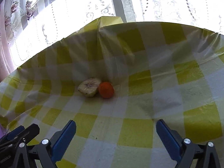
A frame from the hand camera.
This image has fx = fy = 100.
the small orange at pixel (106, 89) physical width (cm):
3.7
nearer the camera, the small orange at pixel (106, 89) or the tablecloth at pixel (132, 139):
tablecloth
